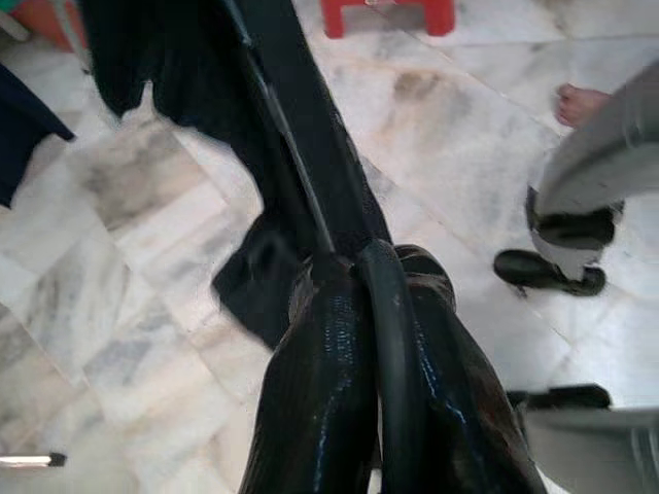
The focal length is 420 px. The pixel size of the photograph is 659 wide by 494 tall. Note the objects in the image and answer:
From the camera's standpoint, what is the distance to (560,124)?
0.888 m

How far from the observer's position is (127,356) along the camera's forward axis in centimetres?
98.7

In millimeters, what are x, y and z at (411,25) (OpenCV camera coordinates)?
(204, -584, 1084)

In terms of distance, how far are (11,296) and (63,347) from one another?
10.11 inches

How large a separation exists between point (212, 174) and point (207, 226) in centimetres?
14.5

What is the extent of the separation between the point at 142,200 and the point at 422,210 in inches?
29.16

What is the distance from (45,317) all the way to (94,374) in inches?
9.30

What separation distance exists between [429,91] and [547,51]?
0.275 m

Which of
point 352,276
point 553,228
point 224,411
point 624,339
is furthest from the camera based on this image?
point 224,411

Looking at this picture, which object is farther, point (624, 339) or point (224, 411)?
point (224, 411)

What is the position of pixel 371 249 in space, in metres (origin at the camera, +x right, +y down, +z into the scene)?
(0.007, 0.000, 0.074)

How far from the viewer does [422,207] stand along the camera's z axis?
35.59 inches

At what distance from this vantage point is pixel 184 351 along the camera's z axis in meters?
0.952

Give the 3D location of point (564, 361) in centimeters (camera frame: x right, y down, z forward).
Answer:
(41.7, 20.7, 74.3)

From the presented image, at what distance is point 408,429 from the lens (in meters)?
0.058

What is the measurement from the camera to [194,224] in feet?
3.429

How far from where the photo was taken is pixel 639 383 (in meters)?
0.705

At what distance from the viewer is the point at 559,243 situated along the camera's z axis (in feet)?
1.601

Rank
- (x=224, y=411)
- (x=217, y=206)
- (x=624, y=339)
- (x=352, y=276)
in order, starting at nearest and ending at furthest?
(x=352, y=276) < (x=624, y=339) < (x=224, y=411) < (x=217, y=206)

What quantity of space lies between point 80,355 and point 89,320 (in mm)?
87

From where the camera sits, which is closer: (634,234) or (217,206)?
(634,234)

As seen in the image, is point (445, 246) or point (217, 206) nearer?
point (445, 246)

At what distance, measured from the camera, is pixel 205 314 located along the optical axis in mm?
965
